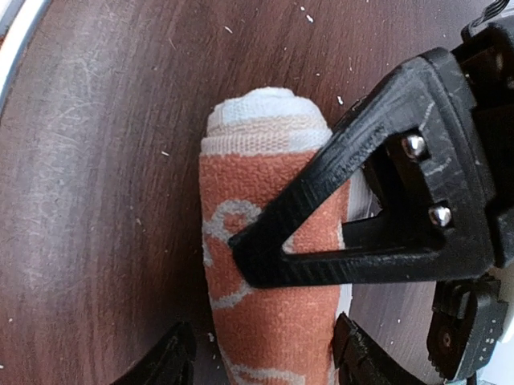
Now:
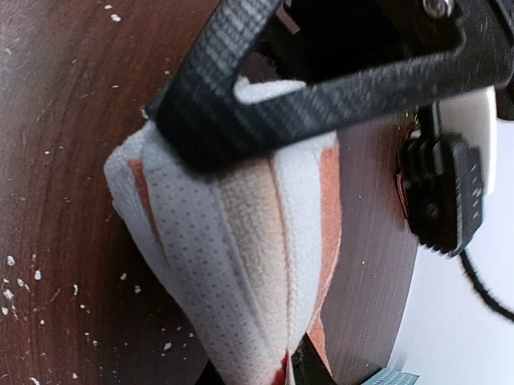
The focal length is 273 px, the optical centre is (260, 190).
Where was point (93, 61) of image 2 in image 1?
[300, 51]
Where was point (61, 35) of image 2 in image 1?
[272, 25]
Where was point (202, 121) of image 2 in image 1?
moved
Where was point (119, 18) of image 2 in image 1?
[312, 20]
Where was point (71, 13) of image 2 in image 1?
[276, 8]
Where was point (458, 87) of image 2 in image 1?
on the gripper
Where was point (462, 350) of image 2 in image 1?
out of view
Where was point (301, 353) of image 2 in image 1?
on the gripper
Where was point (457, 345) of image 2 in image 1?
out of view
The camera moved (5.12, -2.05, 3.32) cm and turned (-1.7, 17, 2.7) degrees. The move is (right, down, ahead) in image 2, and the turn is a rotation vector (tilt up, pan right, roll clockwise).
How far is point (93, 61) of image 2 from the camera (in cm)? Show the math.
In image 1: (300, 51)
Lens distortion: too large to triangulate
Depth by eye ≈ 9.3 cm
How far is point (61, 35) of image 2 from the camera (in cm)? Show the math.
In image 1: (272, 25)
Lens distortion: too large to triangulate
Depth by eye ≈ 8.1 cm
